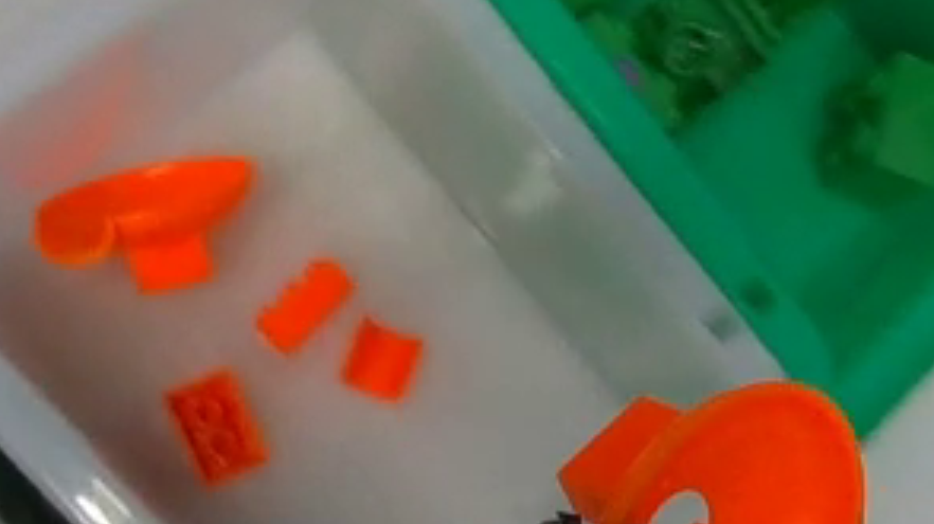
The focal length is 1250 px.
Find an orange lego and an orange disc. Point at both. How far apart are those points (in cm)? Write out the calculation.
Orange lego: at (211, 408), depth: about 28.6 cm
Orange disc: at (773, 462), depth: about 16.2 cm
Difference across the image: about 11.7 cm
Depth difference = 28.6 - 16.2 = 12.4 cm
Distance = sqrt(difference across the image^2 + depth difference^2) = sqrt(11.7^2 + 12.4^2) = 17.0 cm
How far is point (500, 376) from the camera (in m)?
0.317
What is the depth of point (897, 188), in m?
0.330
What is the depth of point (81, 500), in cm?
21.5
